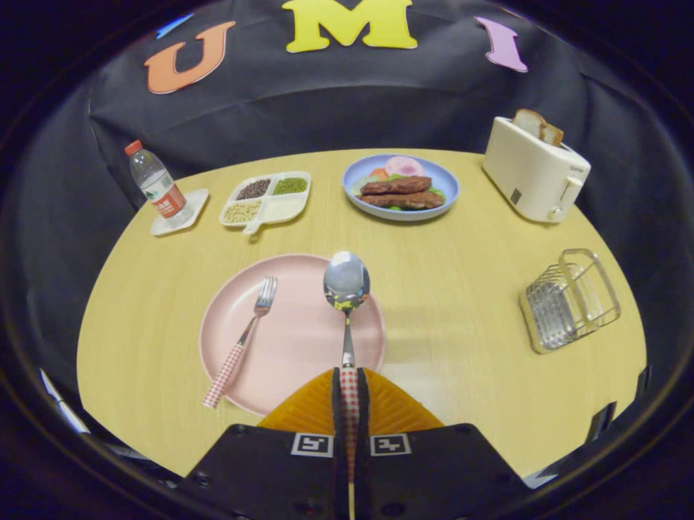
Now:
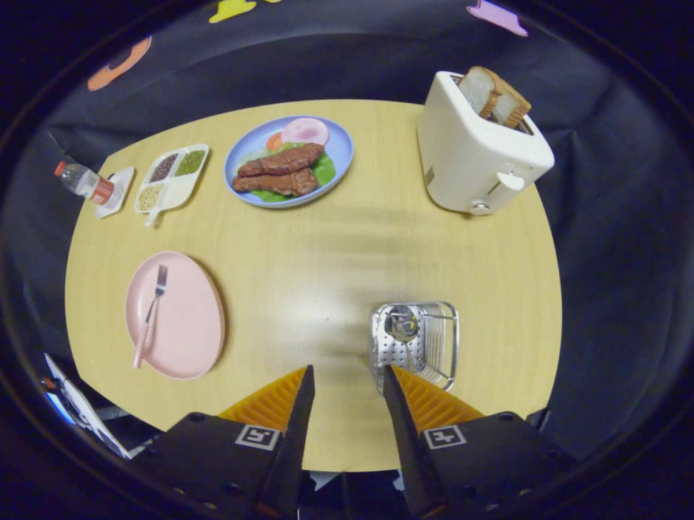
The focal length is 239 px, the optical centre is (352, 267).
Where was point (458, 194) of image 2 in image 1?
[541, 204]
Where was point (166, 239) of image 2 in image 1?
[271, 252]
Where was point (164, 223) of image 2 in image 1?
[264, 238]
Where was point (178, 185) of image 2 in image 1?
[281, 202]
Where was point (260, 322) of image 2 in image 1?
[419, 329]
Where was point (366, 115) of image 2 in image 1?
[442, 160]
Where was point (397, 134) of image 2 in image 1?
[469, 173]
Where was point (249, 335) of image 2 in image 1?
[407, 346]
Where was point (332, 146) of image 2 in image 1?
[432, 179]
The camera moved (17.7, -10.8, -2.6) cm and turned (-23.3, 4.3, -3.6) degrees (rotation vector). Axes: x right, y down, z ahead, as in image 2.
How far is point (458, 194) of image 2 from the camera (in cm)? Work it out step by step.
Same point in image 1: (541, 204)
Lens distortion: too large to triangulate
Estimated depth ~ 27.3 cm
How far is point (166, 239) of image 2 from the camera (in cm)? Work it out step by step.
Same point in image 1: (271, 252)
Lens distortion: too large to triangulate
Estimated depth ~ 31.2 cm
